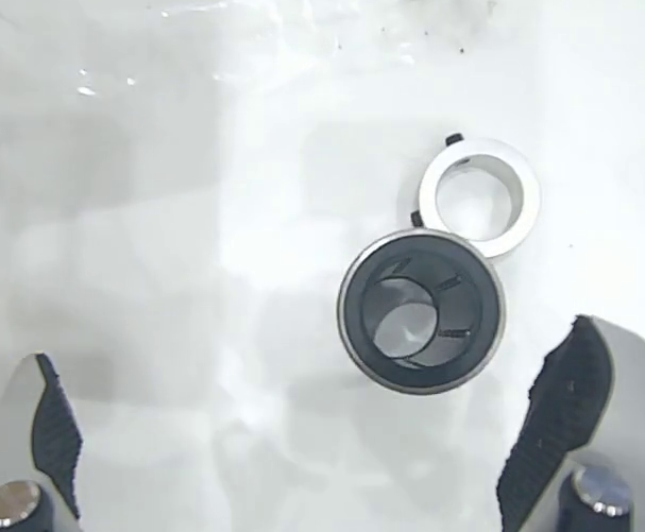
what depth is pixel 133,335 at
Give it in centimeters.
22.9 centimeters.
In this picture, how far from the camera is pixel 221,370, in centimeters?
22.5 centimeters.
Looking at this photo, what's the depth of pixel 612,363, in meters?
0.087 meters.
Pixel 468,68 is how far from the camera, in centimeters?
23.7 centimeters.
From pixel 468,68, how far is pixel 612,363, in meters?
0.184 meters.
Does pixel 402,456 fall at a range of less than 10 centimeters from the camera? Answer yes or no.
No.
